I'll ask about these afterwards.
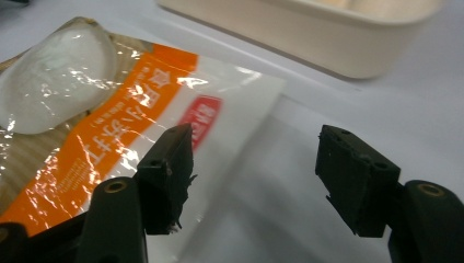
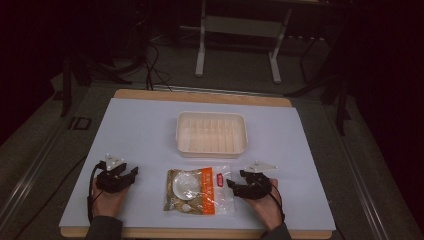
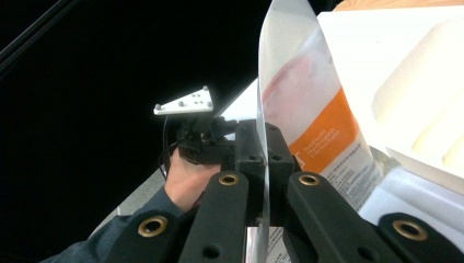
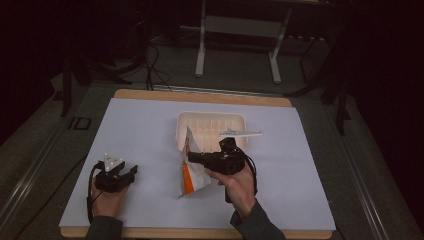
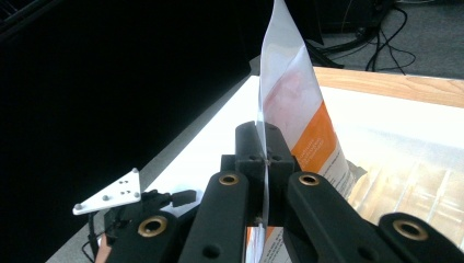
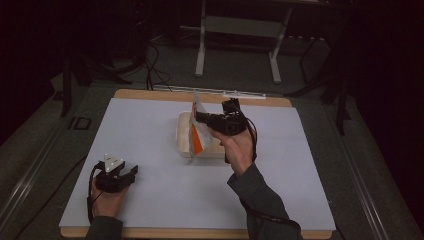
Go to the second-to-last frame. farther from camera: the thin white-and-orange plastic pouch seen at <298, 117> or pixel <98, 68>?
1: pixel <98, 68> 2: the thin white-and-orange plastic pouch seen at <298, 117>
1
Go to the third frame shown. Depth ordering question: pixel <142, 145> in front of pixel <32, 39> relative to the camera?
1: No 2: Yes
1
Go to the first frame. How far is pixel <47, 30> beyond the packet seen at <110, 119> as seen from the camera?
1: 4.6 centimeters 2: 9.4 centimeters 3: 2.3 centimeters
2
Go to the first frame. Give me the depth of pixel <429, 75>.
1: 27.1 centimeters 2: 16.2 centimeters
2
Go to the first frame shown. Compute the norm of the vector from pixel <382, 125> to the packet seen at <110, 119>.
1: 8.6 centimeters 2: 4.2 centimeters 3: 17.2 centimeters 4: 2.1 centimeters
3
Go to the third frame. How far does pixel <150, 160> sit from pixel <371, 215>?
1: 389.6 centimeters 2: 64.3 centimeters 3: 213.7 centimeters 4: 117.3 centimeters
4
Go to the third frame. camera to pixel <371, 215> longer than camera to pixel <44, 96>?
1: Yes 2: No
2
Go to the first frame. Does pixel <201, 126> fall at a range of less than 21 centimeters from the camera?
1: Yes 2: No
1
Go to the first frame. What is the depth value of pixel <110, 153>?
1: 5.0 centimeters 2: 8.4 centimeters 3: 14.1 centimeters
3
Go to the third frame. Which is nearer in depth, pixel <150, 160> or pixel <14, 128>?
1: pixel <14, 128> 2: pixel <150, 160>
1
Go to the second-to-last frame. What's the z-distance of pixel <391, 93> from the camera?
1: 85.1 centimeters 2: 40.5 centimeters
2
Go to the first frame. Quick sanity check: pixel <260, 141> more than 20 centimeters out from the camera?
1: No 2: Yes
1
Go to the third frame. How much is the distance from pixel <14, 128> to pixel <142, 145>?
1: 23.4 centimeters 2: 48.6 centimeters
2
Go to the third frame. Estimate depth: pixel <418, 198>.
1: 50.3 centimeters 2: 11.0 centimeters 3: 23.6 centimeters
3
